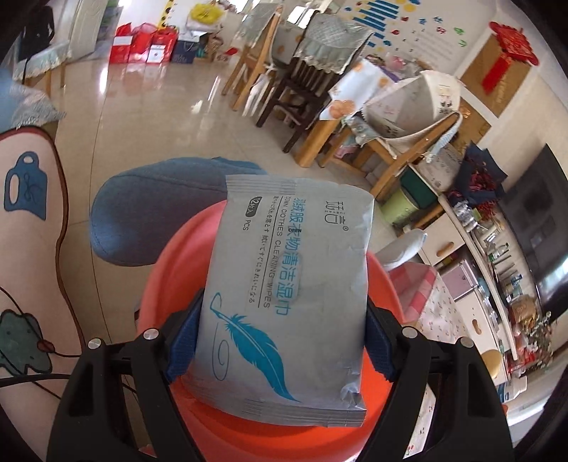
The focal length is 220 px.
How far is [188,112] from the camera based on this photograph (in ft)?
4.001

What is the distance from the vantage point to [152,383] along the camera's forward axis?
4.4cm

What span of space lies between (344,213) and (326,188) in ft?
0.065

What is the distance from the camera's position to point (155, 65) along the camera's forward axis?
1.581 meters

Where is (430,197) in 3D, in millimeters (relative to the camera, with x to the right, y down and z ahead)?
(998, -231, 1188)

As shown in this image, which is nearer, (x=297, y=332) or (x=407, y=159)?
(x=297, y=332)

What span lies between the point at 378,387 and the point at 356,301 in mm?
122

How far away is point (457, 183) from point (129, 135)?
77.82 inches

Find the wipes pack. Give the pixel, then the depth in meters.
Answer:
(291,284), 0.095 meters

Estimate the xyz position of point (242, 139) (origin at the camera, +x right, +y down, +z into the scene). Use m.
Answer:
(-0.235, -0.581, 1.262)

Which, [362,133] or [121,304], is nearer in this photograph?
[121,304]

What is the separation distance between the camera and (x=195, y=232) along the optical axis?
0.457 feet

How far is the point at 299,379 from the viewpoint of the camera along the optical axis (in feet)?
0.245

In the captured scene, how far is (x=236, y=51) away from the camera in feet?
7.778

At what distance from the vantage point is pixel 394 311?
17.8 cm

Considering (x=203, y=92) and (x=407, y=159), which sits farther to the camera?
(x=203, y=92)

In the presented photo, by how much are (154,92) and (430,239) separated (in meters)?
2.271

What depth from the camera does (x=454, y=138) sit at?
3.649 ft
